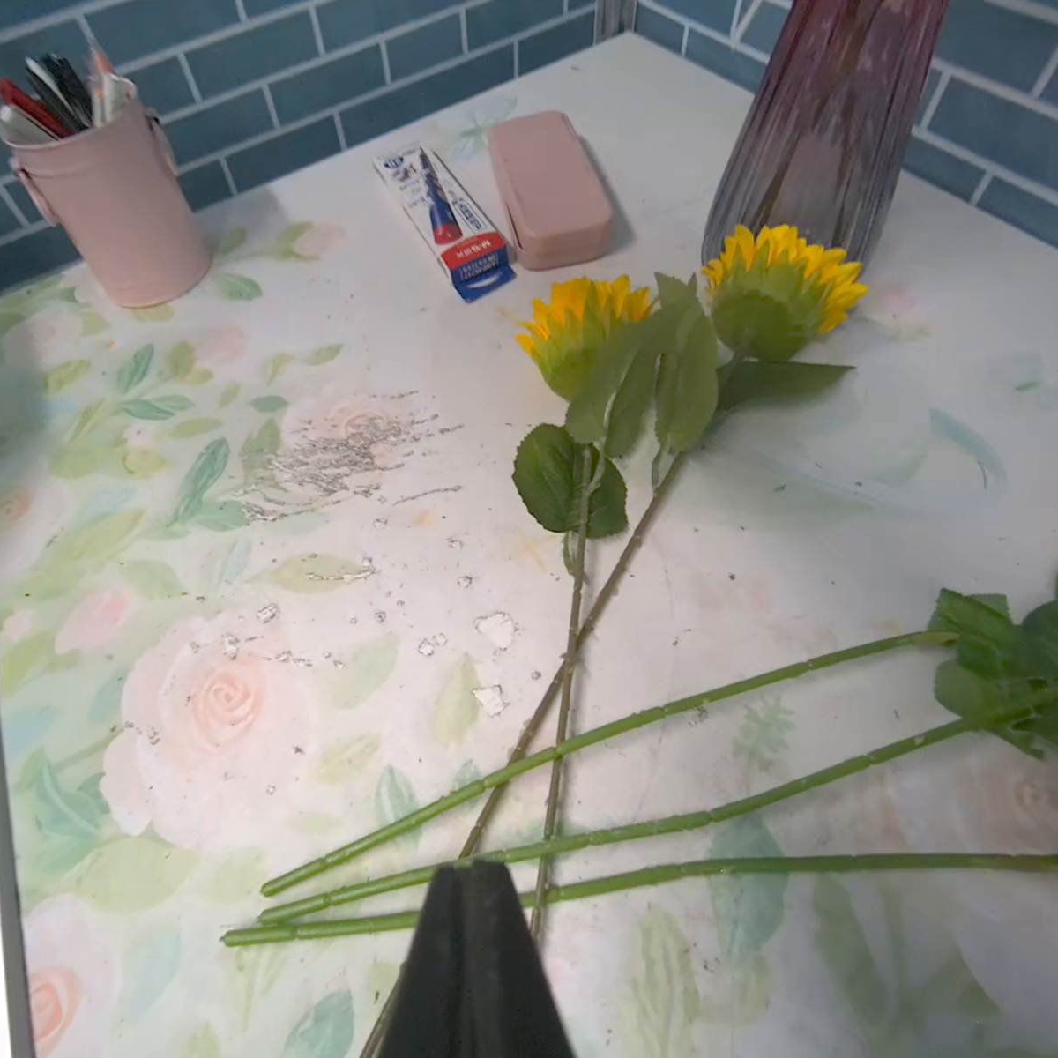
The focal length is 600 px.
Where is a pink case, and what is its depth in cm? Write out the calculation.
Pixel: (556, 200)
Endpoints: (502, 202), (599, 177)
Span in pixels = √((599 − 502)² + (202 − 177)²) = 100 px
Physical span ≈ 7.4 cm
Distance = focal length × physical span ÷ span in pixels = 600 × 7.4 ÷ 100 = 44.4 cm
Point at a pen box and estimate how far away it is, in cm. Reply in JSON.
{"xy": [457, 229], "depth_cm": 45.8}
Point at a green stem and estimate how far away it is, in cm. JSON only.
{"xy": [704, 699], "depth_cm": 26.6}
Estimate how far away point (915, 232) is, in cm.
42.6
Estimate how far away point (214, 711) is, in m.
0.30
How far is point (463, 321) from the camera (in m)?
0.43
